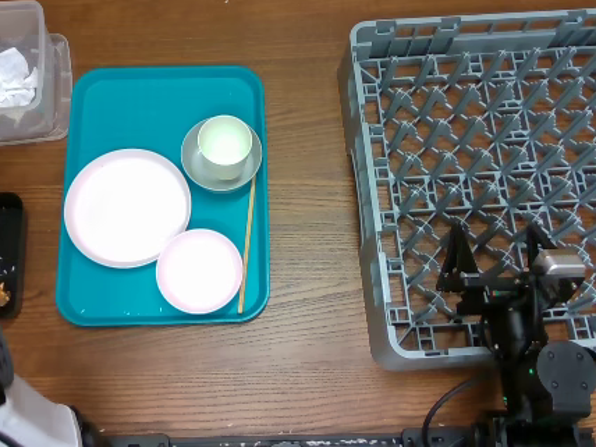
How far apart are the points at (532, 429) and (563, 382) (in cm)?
9.5
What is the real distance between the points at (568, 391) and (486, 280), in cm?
14.1
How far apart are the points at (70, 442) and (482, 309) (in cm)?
46.7
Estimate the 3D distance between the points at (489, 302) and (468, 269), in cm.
4.1
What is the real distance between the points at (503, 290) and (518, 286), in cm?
1.9
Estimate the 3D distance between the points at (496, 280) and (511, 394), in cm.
11.8
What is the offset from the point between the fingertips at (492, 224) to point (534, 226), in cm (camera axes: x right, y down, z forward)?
4.8, 0.1, -0.4
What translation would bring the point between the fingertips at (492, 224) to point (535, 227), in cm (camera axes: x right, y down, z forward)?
4.8, 0.3, -0.6
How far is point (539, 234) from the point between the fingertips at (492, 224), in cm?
5.3
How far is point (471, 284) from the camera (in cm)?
69.0
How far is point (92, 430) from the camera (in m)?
0.702
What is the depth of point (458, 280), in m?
0.684
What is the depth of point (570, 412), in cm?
57.4
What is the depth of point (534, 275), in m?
0.751
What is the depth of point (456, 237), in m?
0.727
